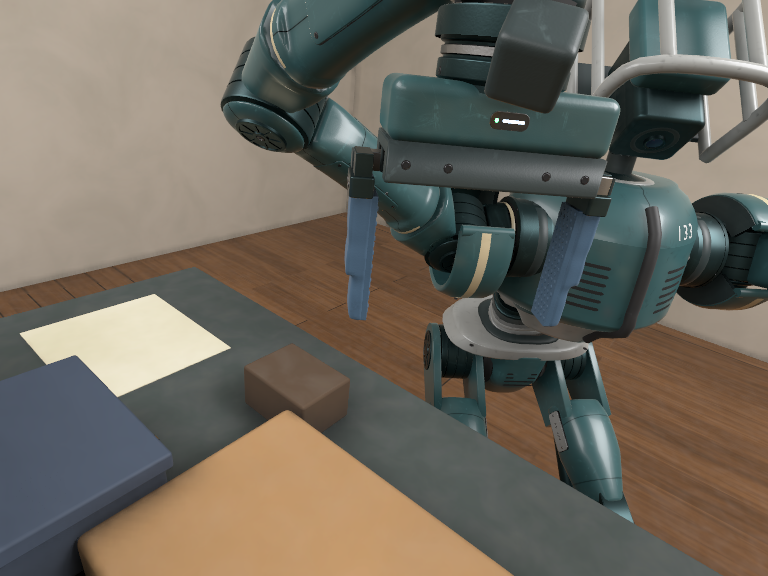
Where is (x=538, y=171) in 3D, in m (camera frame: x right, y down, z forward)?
(0.076, -0.058, 0.223)

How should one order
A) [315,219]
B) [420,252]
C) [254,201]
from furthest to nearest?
[315,219] > [254,201] > [420,252]

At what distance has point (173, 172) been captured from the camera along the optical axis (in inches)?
103.14

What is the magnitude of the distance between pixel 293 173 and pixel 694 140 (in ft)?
9.83

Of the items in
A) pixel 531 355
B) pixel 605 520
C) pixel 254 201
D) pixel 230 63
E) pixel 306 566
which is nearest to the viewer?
pixel 306 566

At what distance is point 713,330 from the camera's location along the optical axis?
2.46 meters

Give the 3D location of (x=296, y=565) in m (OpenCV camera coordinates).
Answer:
(-0.069, 0.218, 0.355)

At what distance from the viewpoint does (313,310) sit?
2.33 meters

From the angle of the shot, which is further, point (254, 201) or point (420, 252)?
point (254, 201)

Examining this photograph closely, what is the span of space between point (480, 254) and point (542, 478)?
0.27 metres

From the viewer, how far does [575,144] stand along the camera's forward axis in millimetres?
218

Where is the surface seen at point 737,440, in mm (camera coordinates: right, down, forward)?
(1387, 599, 1770)

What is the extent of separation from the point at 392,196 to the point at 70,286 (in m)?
2.38

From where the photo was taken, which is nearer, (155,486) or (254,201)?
(155,486)

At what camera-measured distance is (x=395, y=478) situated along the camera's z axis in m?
0.50

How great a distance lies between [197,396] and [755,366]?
9.034 ft

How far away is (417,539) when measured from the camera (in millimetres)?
386

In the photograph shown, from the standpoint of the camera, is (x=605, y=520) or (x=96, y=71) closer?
(x=605, y=520)

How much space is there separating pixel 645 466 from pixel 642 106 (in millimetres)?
1492

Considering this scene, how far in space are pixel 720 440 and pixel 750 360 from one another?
870 millimetres

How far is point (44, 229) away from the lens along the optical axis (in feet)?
7.27

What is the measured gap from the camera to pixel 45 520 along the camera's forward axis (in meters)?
0.34

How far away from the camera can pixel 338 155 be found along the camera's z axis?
0.46 metres
